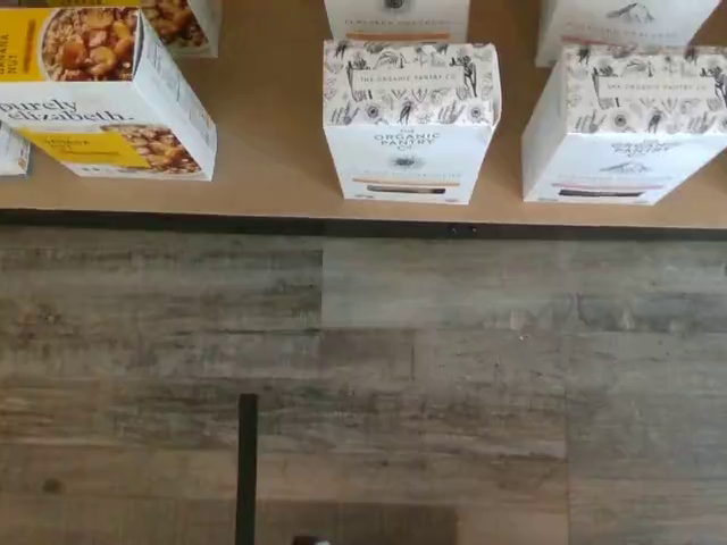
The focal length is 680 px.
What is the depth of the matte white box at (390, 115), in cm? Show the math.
Actual span ≈ 12.3 cm
Edge pixels: (323, 112), (498, 121)
Apparent span = √((498 - 323)² + (121 - 112)²) = 175 px
Distance = focal length · actual span / apparent span = 680 · 12.3 / 175 = 47.8 cm
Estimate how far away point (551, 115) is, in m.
0.522
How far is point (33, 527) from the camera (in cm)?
68.9
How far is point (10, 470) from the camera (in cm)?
70.0
